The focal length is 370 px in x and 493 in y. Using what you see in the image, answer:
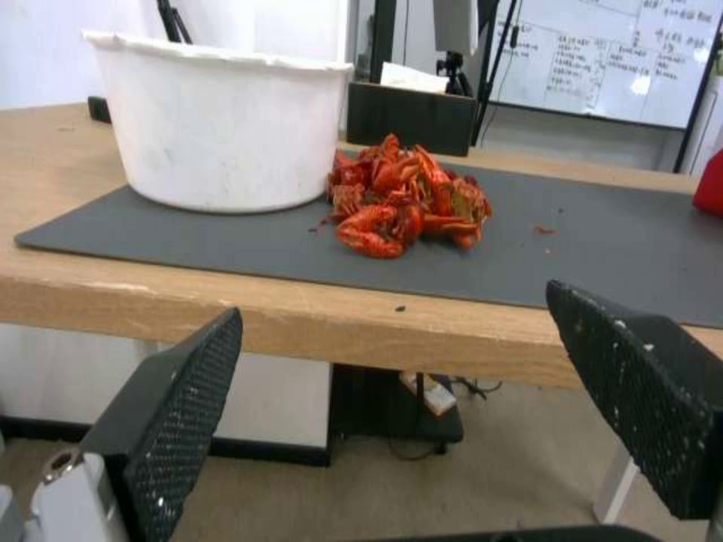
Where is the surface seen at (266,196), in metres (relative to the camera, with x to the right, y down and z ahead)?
(-0.076, -0.049, 0.292)

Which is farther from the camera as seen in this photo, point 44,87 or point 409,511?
point 409,511

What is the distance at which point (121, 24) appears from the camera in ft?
2.470

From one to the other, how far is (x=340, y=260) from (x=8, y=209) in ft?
0.788

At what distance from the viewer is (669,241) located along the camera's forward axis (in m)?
0.370

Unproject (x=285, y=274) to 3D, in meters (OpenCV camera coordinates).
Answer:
(-0.045, -0.001, 0.218)

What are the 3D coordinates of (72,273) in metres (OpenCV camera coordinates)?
(-0.157, -0.002, 0.197)

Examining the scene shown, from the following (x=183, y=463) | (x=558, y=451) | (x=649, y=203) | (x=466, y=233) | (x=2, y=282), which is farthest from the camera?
(x=558, y=451)

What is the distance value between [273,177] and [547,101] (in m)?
2.571

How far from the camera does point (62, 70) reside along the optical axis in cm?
78.1

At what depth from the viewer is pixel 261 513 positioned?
3.161 ft

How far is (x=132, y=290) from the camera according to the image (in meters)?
0.191

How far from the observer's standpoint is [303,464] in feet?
3.597

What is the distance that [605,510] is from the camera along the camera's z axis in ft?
3.472

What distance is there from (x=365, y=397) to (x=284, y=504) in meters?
0.395

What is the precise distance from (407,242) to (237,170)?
13.3 centimetres

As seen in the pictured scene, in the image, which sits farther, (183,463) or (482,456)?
(482,456)

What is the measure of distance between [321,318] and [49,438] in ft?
4.297

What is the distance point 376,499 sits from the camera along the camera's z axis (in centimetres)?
103.1

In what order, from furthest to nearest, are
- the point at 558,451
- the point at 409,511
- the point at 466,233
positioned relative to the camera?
the point at 558,451
the point at 409,511
the point at 466,233

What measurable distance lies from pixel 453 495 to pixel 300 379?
1.682 ft

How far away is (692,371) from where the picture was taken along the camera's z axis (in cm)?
7.3

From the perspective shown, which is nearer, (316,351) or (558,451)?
(316,351)
